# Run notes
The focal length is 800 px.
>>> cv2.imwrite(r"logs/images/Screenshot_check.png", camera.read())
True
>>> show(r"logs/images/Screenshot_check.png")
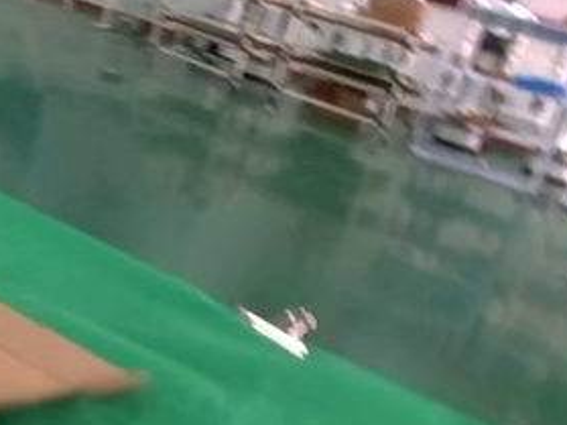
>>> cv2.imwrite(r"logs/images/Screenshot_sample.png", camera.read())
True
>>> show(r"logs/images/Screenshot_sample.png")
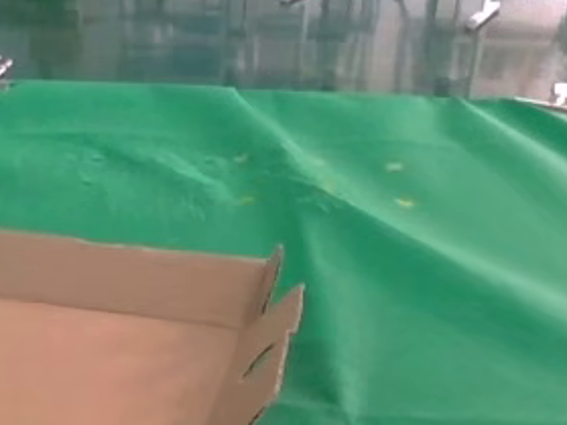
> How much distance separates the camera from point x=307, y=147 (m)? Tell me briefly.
Point x=307, y=147 sits about 0.61 m away.
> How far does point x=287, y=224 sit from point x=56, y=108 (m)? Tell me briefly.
I'd say 0.27 m.
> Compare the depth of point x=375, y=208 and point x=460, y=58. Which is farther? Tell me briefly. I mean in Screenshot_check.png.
Farther: point x=460, y=58
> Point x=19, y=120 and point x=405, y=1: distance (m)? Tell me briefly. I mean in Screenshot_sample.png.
Roughly 3.24 m.
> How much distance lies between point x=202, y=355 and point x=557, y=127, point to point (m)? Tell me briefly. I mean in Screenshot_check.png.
Somewhere around 4.35 m.
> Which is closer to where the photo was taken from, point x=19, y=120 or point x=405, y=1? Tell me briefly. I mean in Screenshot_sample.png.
I'd say point x=19, y=120.
